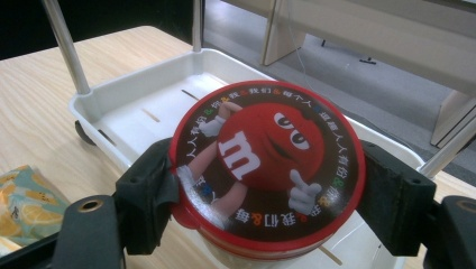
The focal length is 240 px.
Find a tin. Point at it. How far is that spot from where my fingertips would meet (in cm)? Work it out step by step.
Where the fingertips would meet: pixel (256, 148), depth ≈ 11.2 cm
Tin: pixel (268, 168), depth ≈ 7.9 cm
Ahead = object depth − fingertip depth = 7.9 − 11.2 = -3.3 cm
Right of the fingertips ≈ 0.1 cm
Down from the fingertips ≈ 0.4 cm
Straight-line distance = √(ahead² + right² + down²) = √((-3.3)² + 0.1² + 0.4²) = 3.3 cm
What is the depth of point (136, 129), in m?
0.28
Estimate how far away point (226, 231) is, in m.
0.07
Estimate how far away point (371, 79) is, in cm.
184.0
